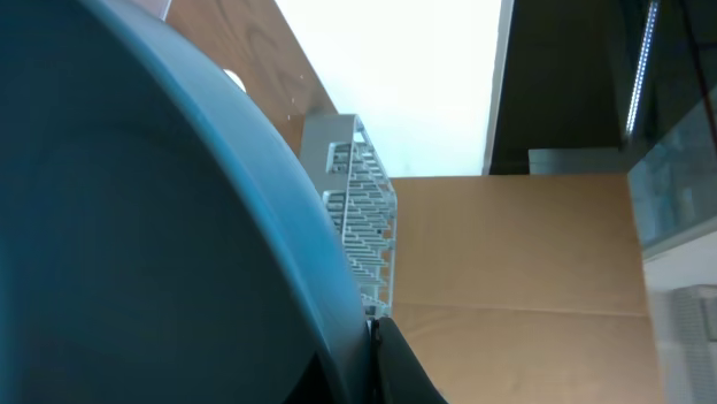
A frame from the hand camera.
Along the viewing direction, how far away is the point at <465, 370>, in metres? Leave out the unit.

1.020

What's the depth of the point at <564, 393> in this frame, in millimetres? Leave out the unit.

943

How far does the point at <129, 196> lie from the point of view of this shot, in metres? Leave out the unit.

0.119

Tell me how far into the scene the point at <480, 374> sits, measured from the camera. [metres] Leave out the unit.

1.006

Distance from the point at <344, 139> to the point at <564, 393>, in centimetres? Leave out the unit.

86.2

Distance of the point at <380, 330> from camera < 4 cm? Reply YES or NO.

NO

